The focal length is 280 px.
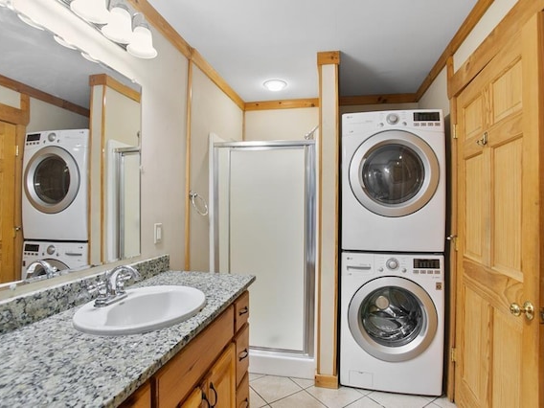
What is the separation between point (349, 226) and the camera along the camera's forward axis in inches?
75.6

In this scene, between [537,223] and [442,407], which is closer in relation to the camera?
[537,223]

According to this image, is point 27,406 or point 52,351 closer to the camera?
point 27,406

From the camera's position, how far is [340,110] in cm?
301

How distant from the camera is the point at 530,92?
1.02 meters

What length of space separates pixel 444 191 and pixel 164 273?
1.80 metres

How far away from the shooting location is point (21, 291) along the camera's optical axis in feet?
3.09

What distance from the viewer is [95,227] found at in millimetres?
1228

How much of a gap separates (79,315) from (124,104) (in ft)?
3.19

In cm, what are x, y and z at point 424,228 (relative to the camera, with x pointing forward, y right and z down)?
(182, 100, 16)

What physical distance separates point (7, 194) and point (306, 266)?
175 centimetres

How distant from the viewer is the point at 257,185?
226cm

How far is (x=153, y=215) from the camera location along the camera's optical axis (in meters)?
1.61

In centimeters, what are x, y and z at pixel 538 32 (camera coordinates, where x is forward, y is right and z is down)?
(99, 95, -61)

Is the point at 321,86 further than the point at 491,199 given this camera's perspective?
Yes

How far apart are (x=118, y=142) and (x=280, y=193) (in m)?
1.20

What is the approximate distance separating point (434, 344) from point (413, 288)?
392mm

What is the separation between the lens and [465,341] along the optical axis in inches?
65.9

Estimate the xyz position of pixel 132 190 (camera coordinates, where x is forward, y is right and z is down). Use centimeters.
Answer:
(145, -71, -7)

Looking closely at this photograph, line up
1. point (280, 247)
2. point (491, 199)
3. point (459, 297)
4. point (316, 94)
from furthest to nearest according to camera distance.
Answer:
1. point (316, 94)
2. point (280, 247)
3. point (459, 297)
4. point (491, 199)

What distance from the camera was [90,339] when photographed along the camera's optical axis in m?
0.80

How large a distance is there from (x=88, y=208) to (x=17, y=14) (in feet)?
2.28

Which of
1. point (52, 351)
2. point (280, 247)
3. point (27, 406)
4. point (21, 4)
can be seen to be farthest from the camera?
point (280, 247)
